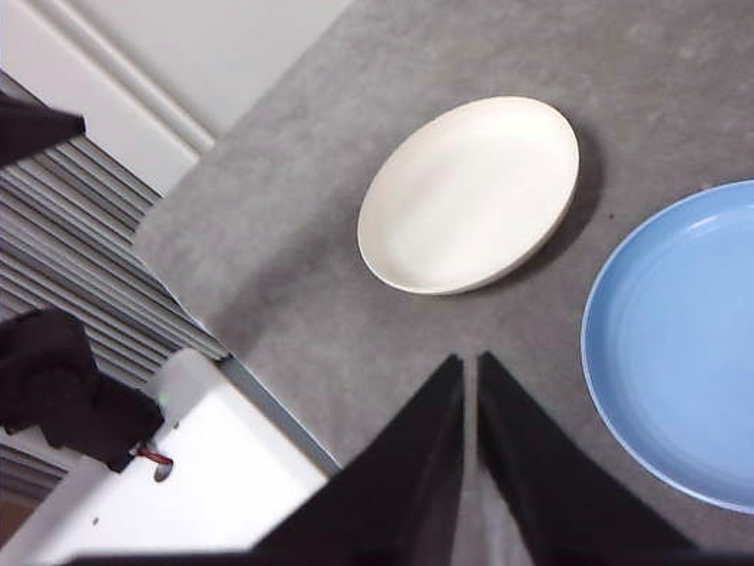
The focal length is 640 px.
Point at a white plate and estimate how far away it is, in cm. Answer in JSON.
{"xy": [473, 192], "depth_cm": 54.6}
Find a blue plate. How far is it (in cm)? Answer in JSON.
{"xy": [747, 344], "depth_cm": 36.9}
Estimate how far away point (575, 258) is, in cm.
46.2
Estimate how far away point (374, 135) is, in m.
0.665
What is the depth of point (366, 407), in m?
0.471
